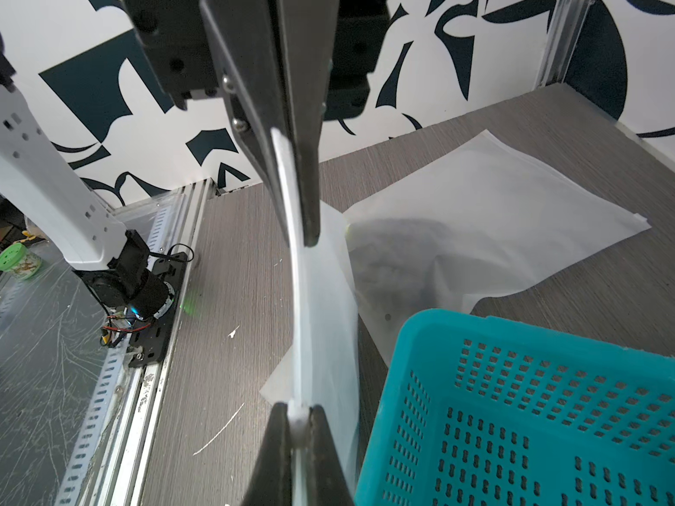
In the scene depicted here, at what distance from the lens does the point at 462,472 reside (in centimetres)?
27.9

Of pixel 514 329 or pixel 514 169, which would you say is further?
pixel 514 169

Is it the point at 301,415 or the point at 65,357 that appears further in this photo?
the point at 65,357

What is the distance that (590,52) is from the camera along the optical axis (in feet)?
1.679

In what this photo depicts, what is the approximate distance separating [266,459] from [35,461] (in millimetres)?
557

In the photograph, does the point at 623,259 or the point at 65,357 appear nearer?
the point at 623,259

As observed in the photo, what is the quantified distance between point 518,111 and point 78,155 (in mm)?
869

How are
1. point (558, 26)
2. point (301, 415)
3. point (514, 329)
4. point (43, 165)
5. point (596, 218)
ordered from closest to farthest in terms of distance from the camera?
point (301, 415) < point (514, 329) < point (43, 165) < point (596, 218) < point (558, 26)

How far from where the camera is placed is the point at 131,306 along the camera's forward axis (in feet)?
1.330

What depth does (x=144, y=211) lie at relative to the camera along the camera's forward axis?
0.642m

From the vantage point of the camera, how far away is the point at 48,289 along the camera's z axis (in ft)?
1.872

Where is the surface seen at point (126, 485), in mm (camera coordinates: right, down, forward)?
(-259, 267, 331)

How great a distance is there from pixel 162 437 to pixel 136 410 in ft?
0.206

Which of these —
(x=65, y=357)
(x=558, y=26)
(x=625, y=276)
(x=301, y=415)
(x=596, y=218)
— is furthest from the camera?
(x=558, y=26)

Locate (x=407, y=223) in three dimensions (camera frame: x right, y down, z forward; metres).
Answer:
(0.102, -0.041, 0.451)

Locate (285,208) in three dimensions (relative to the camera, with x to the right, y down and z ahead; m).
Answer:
(-0.018, -0.014, 0.098)

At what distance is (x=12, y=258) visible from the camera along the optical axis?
569 millimetres

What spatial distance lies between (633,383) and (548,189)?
0.957 ft

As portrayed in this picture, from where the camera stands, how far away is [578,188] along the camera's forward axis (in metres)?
0.425

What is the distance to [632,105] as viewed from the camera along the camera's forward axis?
46.6 cm

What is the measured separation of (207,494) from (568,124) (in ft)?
2.287

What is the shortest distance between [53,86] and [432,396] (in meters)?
0.757

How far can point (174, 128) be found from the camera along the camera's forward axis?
1.838 ft
